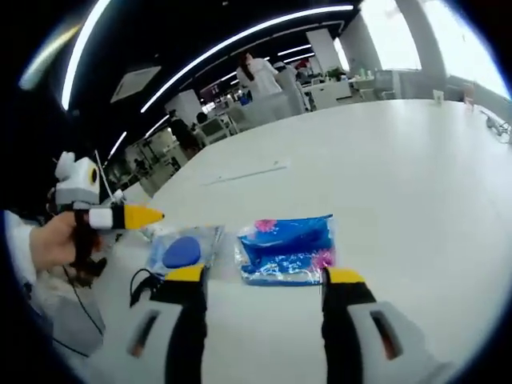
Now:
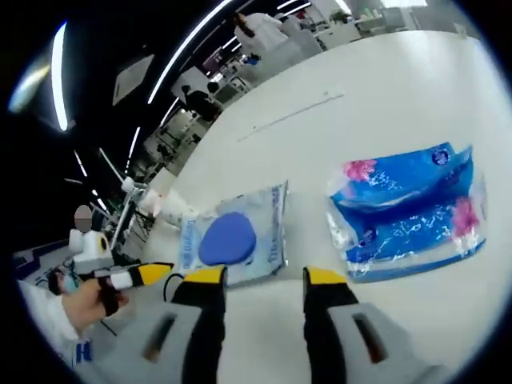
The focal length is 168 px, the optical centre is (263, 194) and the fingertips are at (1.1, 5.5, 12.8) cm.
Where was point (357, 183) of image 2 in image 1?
[261, 232]
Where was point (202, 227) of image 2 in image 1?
[167, 242]
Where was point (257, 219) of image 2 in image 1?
[202, 244]
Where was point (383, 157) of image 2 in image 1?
[282, 219]
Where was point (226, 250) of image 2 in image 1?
[181, 259]
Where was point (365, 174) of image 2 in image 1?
[267, 228]
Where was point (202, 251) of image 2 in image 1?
[165, 258]
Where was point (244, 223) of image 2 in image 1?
[195, 245]
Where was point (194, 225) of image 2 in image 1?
[162, 240]
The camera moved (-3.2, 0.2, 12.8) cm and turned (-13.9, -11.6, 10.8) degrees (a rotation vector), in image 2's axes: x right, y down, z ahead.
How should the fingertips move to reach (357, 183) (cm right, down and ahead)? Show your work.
Match in image 1: (261, 232)
Lens distortion: too large to triangulate
Depth by eye: about 13.7 cm
Right of the camera: about 8.6 cm
Down from the camera: about -1.0 cm
Offset = (right, down, depth) - fingertips = (8.6, -1.0, 13.7) - (1.1, 5.5, 12.8) = (7.5, -6.5, 0.9) cm
Between the fingers? no
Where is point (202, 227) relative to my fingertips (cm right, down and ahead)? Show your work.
Match in image 1: (167, 242)
Lens distortion: too large to triangulate
Depth by eye: about 27.4 cm
Right of the camera: about -10.7 cm
Down from the camera: about 5.7 cm
Offset = (right, down, depth) - fingertips = (-10.7, 5.7, 27.4) - (1.1, 5.5, 12.8) = (-11.8, 0.2, 14.6) cm
Between the fingers? no
